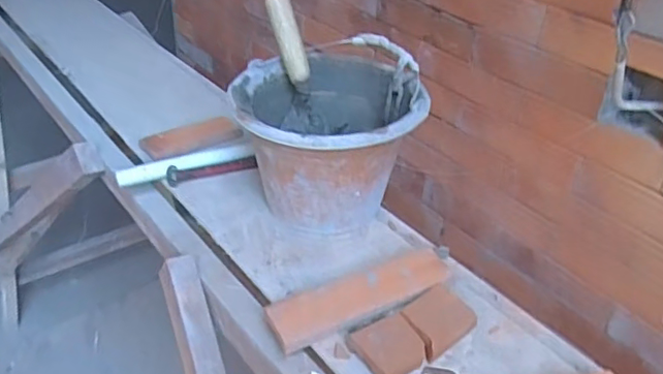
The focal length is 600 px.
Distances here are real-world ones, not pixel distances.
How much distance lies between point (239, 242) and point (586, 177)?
0.506 m

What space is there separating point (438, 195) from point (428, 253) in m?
0.414

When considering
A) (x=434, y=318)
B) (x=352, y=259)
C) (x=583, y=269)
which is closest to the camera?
(x=434, y=318)

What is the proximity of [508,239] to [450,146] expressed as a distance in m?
0.191

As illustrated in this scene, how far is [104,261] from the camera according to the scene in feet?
6.741

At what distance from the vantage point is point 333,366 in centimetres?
61.8

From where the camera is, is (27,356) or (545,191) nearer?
(545,191)

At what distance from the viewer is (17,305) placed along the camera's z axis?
186.3 cm

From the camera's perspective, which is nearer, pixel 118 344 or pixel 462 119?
pixel 462 119

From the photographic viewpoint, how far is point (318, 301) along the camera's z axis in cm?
66.9

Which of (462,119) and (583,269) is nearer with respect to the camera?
(583,269)

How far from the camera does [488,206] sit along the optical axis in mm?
1044

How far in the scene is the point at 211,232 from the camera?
0.786 meters

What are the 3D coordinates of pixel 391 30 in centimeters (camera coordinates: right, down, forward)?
(10.9, -28.3, 108.0)

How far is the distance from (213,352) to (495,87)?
1.907 feet

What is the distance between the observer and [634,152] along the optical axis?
2.603 ft

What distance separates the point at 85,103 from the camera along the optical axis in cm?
107.3

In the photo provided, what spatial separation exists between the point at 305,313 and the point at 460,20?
552 millimetres

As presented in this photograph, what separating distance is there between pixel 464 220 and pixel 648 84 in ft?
1.317

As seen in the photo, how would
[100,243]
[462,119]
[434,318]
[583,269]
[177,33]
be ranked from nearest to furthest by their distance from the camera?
[434,318], [583,269], [462,119], [177,33], [100,243]

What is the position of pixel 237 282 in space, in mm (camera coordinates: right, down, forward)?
(-116, 117, 731)

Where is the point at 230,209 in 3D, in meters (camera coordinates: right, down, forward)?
(-0.137, 0.030, 0.814)

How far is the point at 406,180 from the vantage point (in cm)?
118.0
